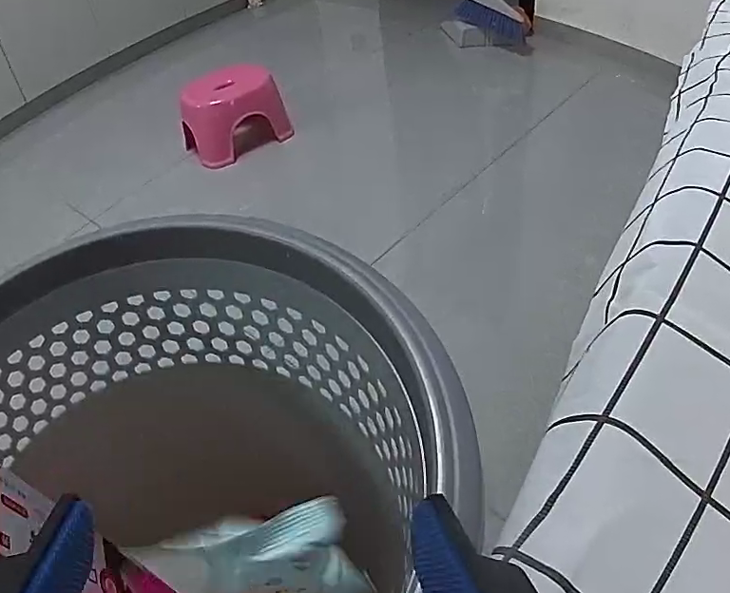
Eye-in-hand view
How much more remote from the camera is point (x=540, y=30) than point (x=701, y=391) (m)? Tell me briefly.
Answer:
Around 2.08 m, I think.
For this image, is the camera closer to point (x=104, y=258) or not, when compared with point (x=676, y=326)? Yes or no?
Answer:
no
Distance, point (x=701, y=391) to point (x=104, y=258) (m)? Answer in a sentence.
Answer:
That's roughly 0.26 m.
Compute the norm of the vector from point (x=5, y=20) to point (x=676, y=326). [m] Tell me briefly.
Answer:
About 2.37 m apart.
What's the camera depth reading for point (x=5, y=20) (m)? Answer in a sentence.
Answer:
It's 1.74 m away.
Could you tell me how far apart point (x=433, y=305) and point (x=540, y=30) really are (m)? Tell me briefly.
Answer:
1.67 m or so.
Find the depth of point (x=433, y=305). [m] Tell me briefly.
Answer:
Roughly 1.20 m from the viewpoint.
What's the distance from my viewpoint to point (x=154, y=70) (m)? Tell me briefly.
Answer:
Approximately 2.19 m.
